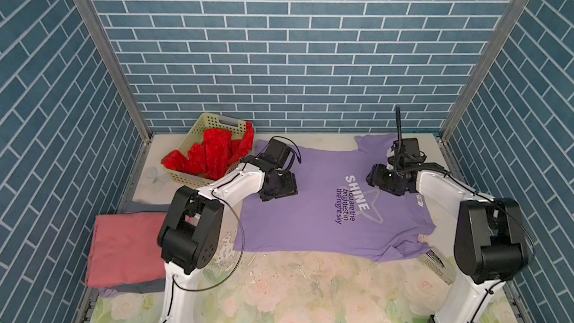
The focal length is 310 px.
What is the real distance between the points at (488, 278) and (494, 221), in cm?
10.0
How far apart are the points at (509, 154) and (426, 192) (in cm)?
42.9
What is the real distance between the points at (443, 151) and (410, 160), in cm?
53.1
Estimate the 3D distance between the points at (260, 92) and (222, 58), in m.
0.181
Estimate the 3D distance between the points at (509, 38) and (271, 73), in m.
0.732
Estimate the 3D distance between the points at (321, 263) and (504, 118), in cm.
70.5
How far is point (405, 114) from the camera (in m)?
1.219
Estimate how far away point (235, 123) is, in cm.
119.5
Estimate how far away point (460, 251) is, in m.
0.546
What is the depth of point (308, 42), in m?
0.983
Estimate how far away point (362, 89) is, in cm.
112.4
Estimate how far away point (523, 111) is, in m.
0.873
